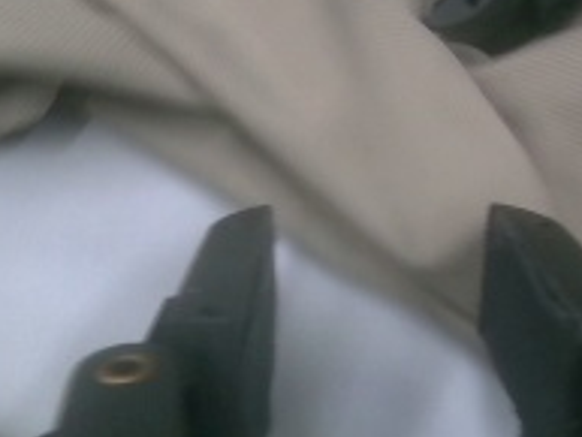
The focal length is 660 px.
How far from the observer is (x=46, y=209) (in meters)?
0.104

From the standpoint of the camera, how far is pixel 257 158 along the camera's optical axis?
0.107m

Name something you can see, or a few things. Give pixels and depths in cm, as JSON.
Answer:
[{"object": "trousers", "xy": [206, 25], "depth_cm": 11.3}]

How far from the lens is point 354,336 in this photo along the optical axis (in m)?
0.098

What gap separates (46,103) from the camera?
0.366 ft

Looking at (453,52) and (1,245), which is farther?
(453,52)

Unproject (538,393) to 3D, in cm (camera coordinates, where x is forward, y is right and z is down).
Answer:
(7.1, 2.7, 1.9)

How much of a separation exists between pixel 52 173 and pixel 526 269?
74mm

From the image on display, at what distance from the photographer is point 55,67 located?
0.109 m

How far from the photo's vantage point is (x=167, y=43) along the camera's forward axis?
110mm

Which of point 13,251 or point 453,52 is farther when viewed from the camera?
point 453,52

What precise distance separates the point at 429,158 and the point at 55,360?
0.205 ft

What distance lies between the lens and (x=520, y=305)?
0.257 ft

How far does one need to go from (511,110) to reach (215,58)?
0.051 m

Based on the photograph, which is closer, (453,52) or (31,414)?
(31,414)

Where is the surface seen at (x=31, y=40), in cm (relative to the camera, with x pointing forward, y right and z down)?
(11.0, -4.3, -2.9)

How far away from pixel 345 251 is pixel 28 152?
0.179 ft

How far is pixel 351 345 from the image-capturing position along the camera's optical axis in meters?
0.098
